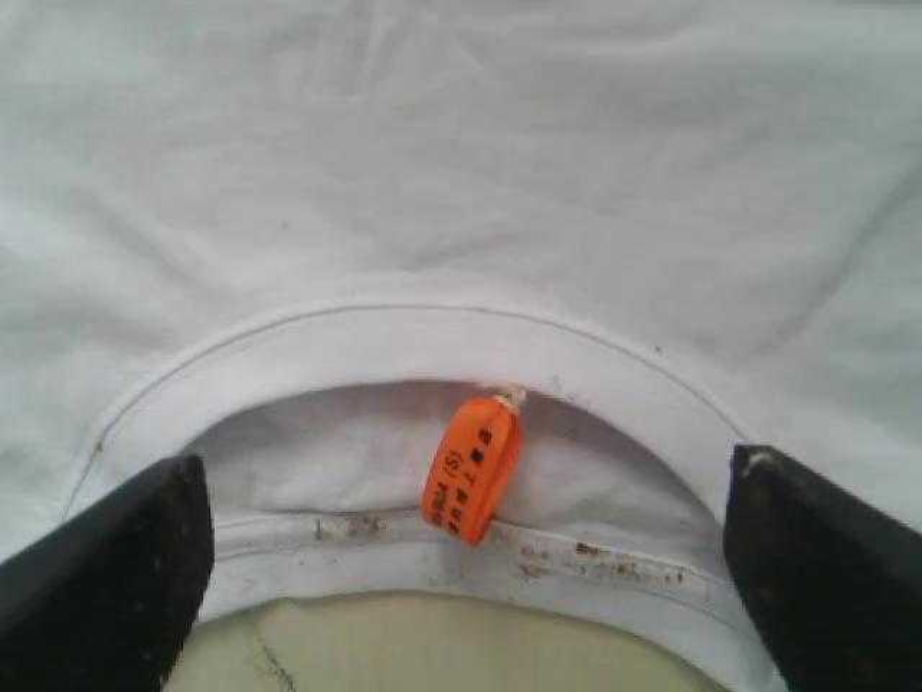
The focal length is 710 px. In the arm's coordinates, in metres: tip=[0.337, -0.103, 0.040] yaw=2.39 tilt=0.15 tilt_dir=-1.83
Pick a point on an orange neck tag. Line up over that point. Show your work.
Orange neck tag: pixel (471, 467)
Where the gripper would land: (477, 426)
Offset right in the picture ≈ -0.001 m
Offset up in the picture ≈ -0.009 m
Picture right, in the arm's axes = (cos(yaw), sin(yaw)) = (cos(2.39), sin(2.39)) = (-0.731, 0.683)
Picture up, in the arm's axes = (-sin(yaw), cos(yaw)) = (-0.683, -0.731)
Move = offset right * picture right + offset up * picture up = -0.001 * (-0.731, 0.683) + (-0.009) * (-0.683, -0.731) = (0.007, 0.006) m
New position = tip + move = (0.337, -0.103) + (0.007, 0.006) = (0.344, -0.097) m
Length of the move = sqrt(0.007^2 + 0.006^2) = 0.009 m
Lined up already (within 0.02 m)? 0.009 < 0.02, so yes
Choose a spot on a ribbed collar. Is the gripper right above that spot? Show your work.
Ribbed collar: pixel (434, 339)
Where the gripper would land: (477, 426)
Offset right in the picture ≈ -0.011 m
Offset up in the picture ≈ 0.015 m
Picture right, in the arm's axes = (cos(yaw), sin(yaw)) = (cos(2.39), sin(2.39)) = (-0.731, 0.683)
Picture up, in the arm's axes = (-sin(yaw), cos(yaw)) = (-0.683, -0.731)
Move = offset right * picture right + offset up * picture up = -0.011 * (-0.731, 0.683) + 0.015 * (-0.683, -0.731) = (-0.002, -0.018) m
New position = tip + move = (0.337, -0.103) + (-0.002, -0.018) = (0.335, -0.121) m
Length of the move = sqrt((-0.002)^2 + (-0.018)^2) = 0.018 m
Lined up (within 0.02 m)? 0.018 < 0.02, so yes
